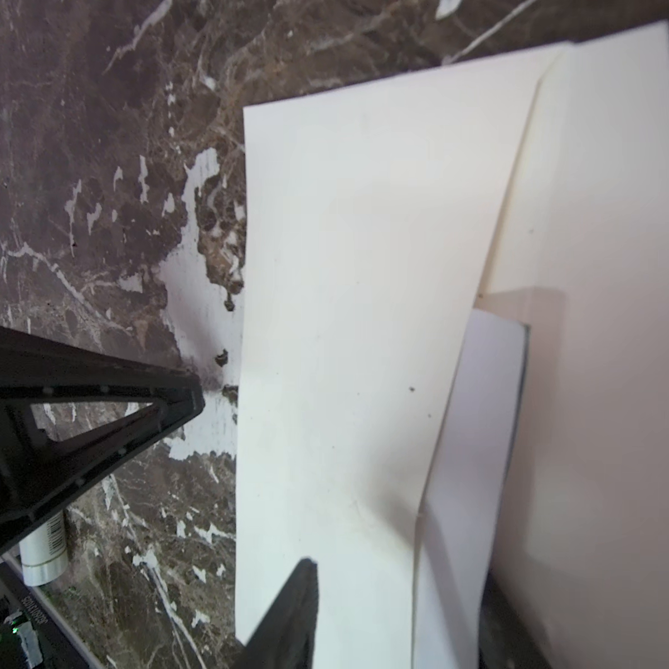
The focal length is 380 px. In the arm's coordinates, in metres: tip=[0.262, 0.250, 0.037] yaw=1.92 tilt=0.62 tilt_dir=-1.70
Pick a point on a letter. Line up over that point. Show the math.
Letter: at (484, 440)
Spot straight below the gripper: (423, 499)
Gap right in the image ≈ 0.017 m
Gap up in the image ≈ 0.020 m
Image right, in the arm's axes = (cos(yaw), sin(yaw)) = (cos(1.92), sin(1.92)) = (-0.342, 0.940)
Image up, in the arm's axes = (-sin(yaw), cos(yaw)) = (-0.940, -0.342)
Move = gap right × image right + gap up × image up = 0.017 × (-0.342, 0.940) + 0.020 × (-0.940, -0.342) = (-0.025, 0.009) m
New position = tip + move = (0.262, 0.250) + (-0.025, 0.009) = (0.237, 0.259) m
Length of the move = √((-0.025)² + 0.009²) = 0.027 m
Lined up to begin with (within 0.02 m)? 0.027 ≥ 0.02, so no
